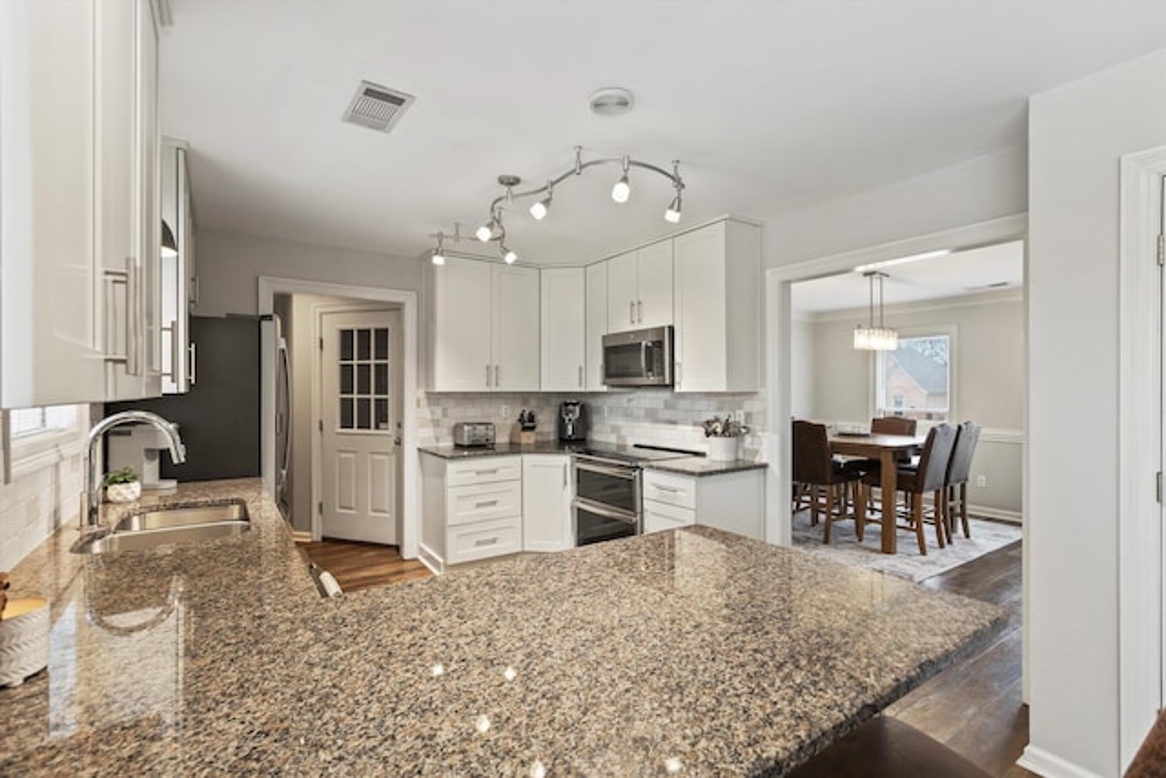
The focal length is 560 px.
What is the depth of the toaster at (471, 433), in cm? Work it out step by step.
Endpoints: (452, 435), (495, 433)
Real span ≈ 33.4 cm
Apparent span = √((495 - 452)² + (435 - 433)²) = 43 px
Distance from the camera = focal length · real span / apparent span = 560 · 33.4 / 43 = 435.0 cm
